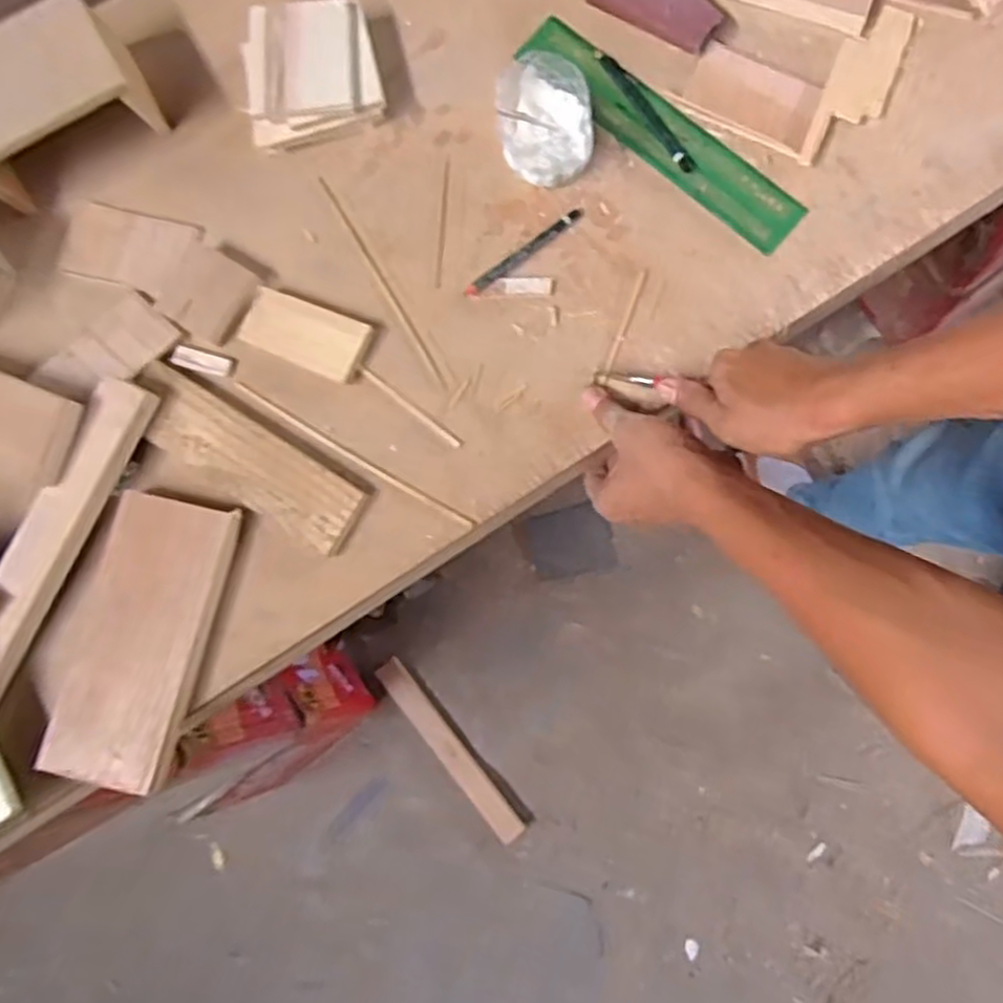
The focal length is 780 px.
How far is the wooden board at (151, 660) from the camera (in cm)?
53.2
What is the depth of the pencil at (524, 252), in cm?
57.4
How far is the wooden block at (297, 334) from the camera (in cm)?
56.6
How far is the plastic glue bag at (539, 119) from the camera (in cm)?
56.9
